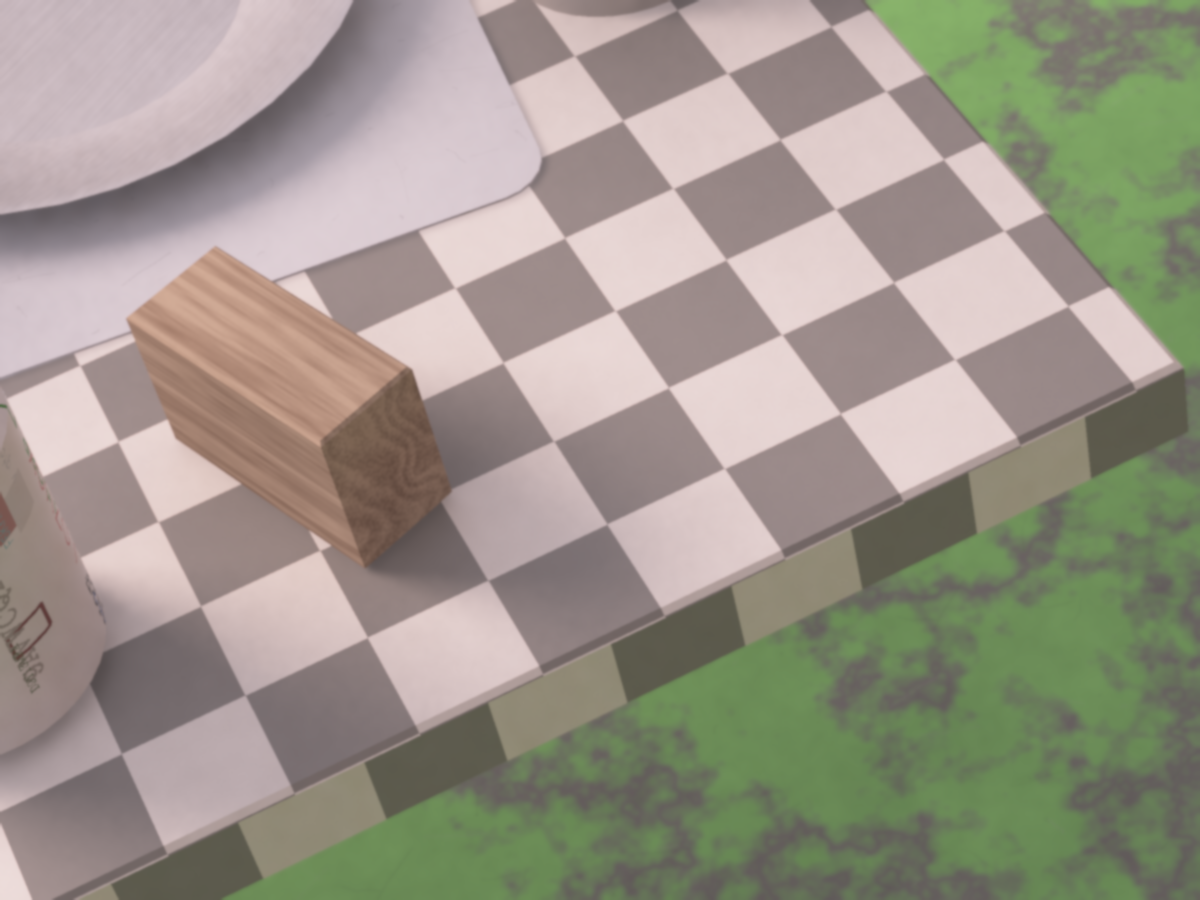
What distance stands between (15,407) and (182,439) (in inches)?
2.23

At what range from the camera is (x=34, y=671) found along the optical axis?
0.81 meters

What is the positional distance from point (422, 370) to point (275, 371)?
71 mm

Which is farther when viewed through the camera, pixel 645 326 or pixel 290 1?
pixel 290 1

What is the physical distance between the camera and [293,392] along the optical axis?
0.83 meters

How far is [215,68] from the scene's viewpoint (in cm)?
98.3

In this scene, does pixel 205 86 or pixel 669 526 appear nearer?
pixel 669 526

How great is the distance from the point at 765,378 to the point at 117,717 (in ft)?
0.63

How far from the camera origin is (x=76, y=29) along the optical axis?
101.3 centimetres

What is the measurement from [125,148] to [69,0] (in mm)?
87

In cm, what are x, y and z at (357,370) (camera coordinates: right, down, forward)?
(-6.2, -2.0, 82.8)

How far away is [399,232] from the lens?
3.058ft

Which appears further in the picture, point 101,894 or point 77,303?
point 77,303

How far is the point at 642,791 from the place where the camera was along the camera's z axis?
1605 mm

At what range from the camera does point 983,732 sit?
159.2 cm

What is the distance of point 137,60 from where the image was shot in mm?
998

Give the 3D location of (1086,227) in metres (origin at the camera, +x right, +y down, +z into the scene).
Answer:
(0.271, -0.124, 1.806)
